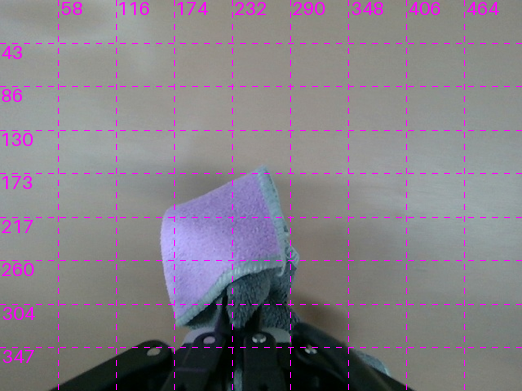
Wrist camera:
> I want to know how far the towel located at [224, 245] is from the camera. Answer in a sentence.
The depth is 15.0 centimetres.
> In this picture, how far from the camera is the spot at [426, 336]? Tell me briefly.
26.1 centimetres from the camera.
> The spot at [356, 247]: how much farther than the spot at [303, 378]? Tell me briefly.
Looks like 16.8 centimetres.
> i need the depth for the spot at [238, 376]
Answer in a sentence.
I'd say 10.9 centimetres.
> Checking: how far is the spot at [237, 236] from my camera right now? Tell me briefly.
Roughly 15.1 centimetres from the viewpoint.
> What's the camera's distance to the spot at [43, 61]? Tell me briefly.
34.3 centimetres, roughly.
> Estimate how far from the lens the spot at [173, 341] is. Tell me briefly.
31.1 centimetres, roughly.
